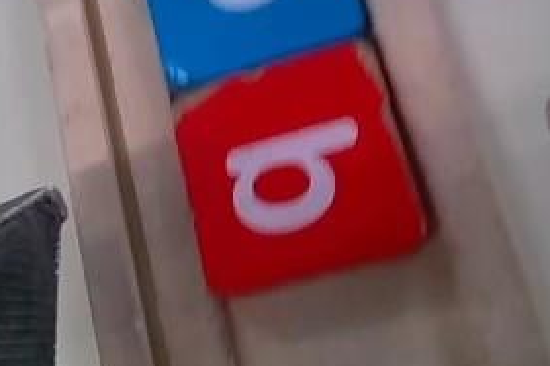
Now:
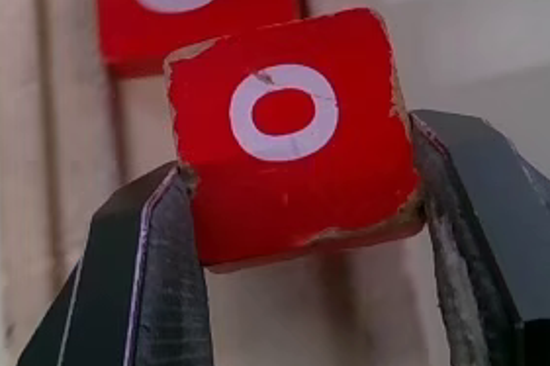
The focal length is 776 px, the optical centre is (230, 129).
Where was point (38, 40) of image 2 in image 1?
[135, 270]
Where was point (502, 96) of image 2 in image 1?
out of view
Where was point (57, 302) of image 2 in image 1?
on the gripper
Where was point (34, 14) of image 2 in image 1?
[127, 241]
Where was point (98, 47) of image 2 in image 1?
[203, 272]
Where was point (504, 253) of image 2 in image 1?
on the gripper
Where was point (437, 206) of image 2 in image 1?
on the gripper
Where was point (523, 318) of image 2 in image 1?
on the gripper
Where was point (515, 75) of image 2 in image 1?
out of view
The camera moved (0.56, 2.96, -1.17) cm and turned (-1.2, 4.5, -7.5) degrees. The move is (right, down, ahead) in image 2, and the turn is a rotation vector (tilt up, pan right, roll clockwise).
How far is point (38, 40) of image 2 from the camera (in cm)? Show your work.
Same point in image 1: (135, 270)
Lens distortion: small
Without the rotation = (135, 270) rotated by (1.2, -4.5, 7.5) degrees = (56, 237)
Parallax in y = 237 - 40 = 197 px
Pixels from centre = 237 - 129 = 108 px
Depth = (focal length * move down - pixels from centre * move ahead) / parallax = (776 * 2.96 - 108 * (-1.17)) / 197 = (2296.96 - (-126.36)) / 197 = 2423.32 / 197 = 12.3 cm
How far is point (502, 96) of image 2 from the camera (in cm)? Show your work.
Same point in image 1: out of view, so can't triangulate
Depth ≈ 12.4 cm
